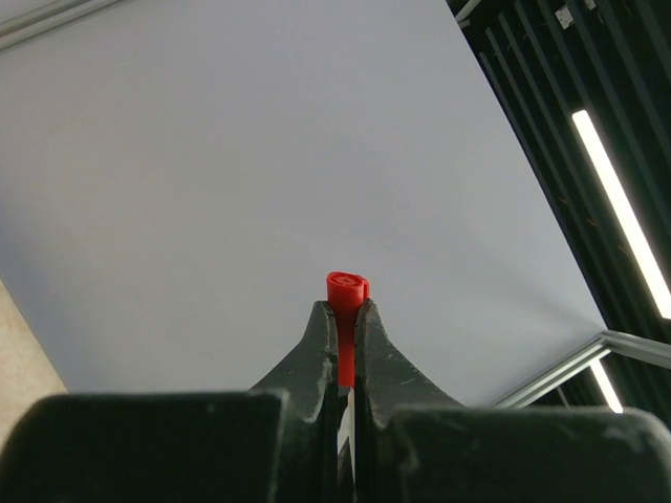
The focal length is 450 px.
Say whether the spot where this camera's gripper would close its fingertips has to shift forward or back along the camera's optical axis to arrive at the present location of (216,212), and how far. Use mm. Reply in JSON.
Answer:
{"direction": "forward", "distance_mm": 680}

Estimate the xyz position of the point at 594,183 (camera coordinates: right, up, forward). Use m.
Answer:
(1.515, 0.395, 2.582)

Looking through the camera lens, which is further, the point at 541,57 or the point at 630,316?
the point at 630,316

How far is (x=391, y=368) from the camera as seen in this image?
0.090 m

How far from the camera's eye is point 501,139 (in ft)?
2.978

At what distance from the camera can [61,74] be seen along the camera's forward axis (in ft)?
2.592

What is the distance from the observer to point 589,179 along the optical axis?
2.589 metres

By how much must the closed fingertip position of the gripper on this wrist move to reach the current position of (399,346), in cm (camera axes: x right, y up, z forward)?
(12.2, -16.6, 73.2)

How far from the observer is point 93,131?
2.620 ft

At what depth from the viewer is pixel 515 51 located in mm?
2546

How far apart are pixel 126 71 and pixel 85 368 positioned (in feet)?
1.721

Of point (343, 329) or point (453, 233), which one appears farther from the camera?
point (453, 233)

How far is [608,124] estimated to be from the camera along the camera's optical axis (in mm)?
2291

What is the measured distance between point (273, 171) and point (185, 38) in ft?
0.934

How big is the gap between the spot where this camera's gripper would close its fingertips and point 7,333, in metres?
0.708

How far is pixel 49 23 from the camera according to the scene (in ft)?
2.541

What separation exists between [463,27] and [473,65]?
2185 mm

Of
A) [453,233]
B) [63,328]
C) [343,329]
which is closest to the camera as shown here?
[343,329]

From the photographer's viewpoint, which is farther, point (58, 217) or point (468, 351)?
point (468, 351)

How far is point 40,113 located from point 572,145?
2.631 m

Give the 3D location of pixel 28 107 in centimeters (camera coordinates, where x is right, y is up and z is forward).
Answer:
(-52.5, 24.7, 78.3)

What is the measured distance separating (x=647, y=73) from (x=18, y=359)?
2.428 m

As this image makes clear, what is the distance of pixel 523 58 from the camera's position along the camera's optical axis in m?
2.545

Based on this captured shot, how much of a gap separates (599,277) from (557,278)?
7.729 feet

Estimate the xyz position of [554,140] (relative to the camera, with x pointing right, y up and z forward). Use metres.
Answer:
(1.325, 0.670, 2.691)

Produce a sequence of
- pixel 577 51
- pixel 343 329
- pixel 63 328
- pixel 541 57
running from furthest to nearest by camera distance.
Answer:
1. pixel 541 57
2. pixel 577 51
3. pixel 63 328
4. pixel 343 329

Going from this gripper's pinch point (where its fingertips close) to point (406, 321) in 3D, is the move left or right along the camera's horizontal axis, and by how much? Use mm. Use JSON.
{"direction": "right", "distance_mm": 135}
